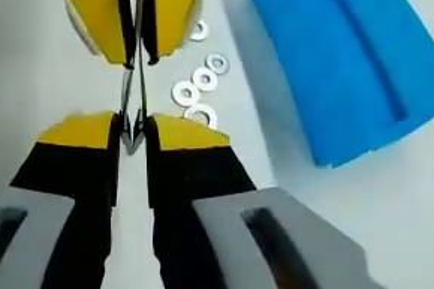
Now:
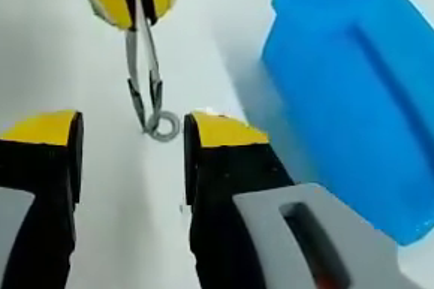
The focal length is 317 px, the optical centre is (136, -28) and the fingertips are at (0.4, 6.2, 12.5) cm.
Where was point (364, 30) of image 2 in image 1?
out of view
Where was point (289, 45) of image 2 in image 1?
out of view
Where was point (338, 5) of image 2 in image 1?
out of view
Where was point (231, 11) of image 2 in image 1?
out of view
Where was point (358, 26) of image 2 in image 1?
out of view
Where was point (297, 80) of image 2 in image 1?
[280, 19]
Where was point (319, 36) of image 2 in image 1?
out of view
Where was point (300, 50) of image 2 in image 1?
out of view
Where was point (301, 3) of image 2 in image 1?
out of view
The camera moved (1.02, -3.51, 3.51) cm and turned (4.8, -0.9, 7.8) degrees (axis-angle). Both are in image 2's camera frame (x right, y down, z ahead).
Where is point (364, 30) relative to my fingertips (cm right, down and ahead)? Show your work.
Match in image 1: out of view, so can't triangulate
Depth ≈ 20.7 cm
Right of the camera ≈ 18.6 cm
Down from the camera ≈ 4.8 cm
Offset = (right, down, depth) − fingertips = (18.6, 4.8, 20.7) − (0.4, 6.2, 12.5) = (18.2, -1.4, 8.2) cm
Between the fingers? no
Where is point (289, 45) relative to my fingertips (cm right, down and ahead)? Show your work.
Match in image 1: out of view, so can't triangulate
Depth ≈ 16.6 cm
Right of the camera ≈ 8.9 cm
Down from the camera ≈ 4.3 cm
Offset = (right, down, depth) − fingertips = (8.9, 4.3, 16.6) − (0.4, 6.2, 12.5) = (8.5, -1.9, 4.1) cm
Between the fingers? no
